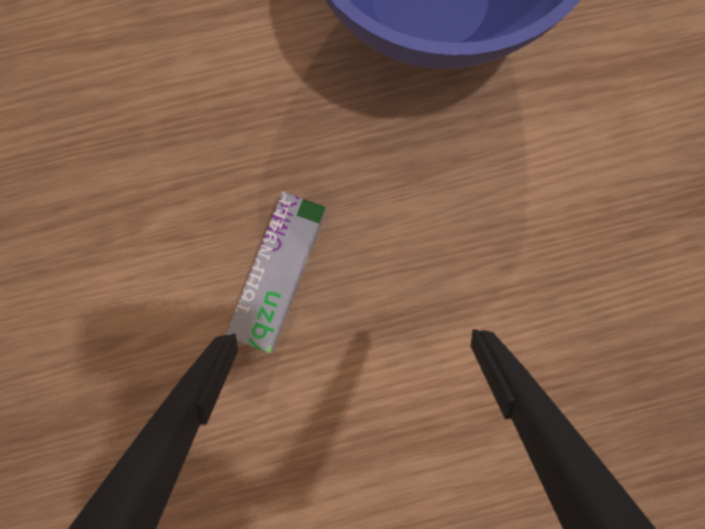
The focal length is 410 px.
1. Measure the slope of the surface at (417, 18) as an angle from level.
~0°
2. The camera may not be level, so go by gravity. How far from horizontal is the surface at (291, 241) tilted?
~0°
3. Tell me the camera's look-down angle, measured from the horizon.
~84°
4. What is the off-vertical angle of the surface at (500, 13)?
~43°
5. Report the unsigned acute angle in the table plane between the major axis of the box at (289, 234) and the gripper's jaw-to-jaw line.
~69°
